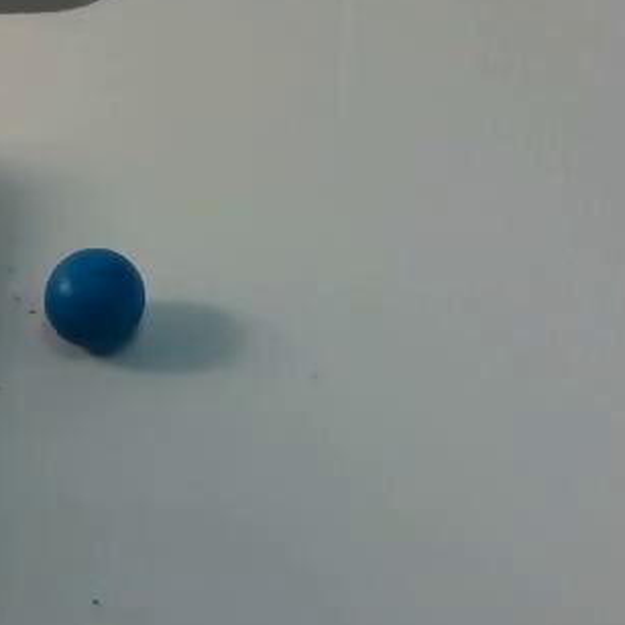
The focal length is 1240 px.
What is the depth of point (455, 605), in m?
0.433
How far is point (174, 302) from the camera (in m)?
0.543
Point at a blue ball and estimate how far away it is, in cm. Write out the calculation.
Location: (94, 288)
Edge pixels: (73, 343), (119, 252)
Span in the image = √((119 − 73)² + (343 − 252)²) = 102 px
Real span ≈ 4.2 cm
Distance from the camera = focal length × real span ÷ span in the image = 1240 × 4.2 ÷ 102 = 51.1 cm
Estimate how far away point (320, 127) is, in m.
0.618
